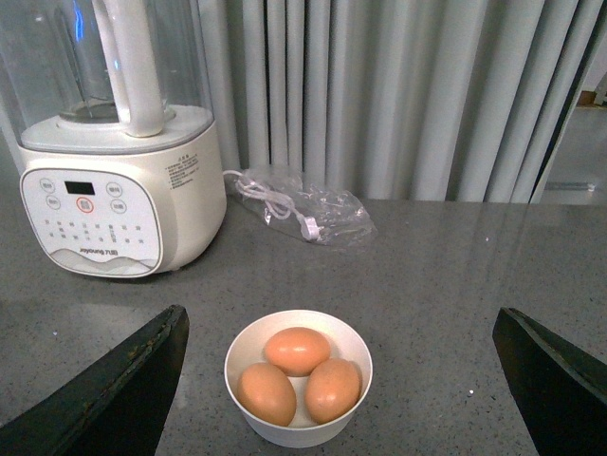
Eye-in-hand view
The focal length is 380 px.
In camera coordinates, the bowl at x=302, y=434 has a depth of 25.9 cm.
To line the gripper up with the bowl, it should move 0.9 cm to the left and 18.0 cm down.
